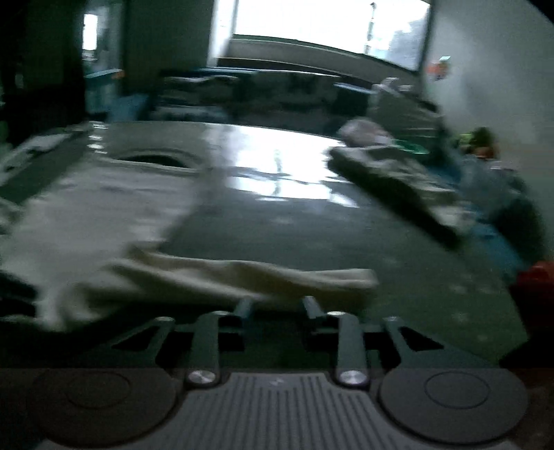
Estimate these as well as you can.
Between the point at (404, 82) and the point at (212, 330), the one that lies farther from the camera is the point at (404, 82).
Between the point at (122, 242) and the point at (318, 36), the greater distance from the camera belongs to the point at (318, 36).
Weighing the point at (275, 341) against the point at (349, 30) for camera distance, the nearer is the point at (275, 341).
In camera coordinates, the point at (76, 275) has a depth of 19.4 centimetres.
